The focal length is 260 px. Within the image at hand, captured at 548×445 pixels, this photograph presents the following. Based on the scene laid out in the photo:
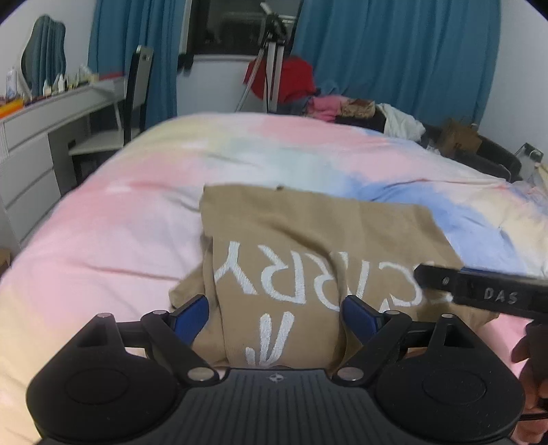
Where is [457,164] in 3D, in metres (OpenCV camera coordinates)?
(0.636, -0.261, 0.701)

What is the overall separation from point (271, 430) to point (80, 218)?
0.336 meters

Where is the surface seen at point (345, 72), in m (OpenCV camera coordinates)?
(0.467, -1.122, 1.411)

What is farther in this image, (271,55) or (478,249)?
(271,55)

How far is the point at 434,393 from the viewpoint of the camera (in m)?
0.046

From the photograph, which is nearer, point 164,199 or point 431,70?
point 164,199

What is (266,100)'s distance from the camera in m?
1.133

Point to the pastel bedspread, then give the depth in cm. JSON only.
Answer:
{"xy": [120, 240], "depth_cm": 24.1}

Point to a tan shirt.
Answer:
[301, 240]

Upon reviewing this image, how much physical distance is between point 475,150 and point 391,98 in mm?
760

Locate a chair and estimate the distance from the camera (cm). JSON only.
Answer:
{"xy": [137, 89], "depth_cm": 103.1}

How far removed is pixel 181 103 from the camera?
5.128ft

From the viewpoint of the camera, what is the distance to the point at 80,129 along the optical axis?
132.5 centimetres

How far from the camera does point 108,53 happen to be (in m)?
1.167

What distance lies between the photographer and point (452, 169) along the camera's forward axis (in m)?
0.615

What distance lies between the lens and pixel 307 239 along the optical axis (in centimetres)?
20.8

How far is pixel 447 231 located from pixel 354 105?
4.076 ft

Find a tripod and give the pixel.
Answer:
(274, 62)

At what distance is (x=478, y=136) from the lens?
1352 mm

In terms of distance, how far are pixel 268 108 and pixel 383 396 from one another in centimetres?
146.5

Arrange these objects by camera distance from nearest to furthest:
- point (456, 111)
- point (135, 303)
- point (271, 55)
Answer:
1. point (135, 303)
2. point (271, 55)
3. point (456, 111)
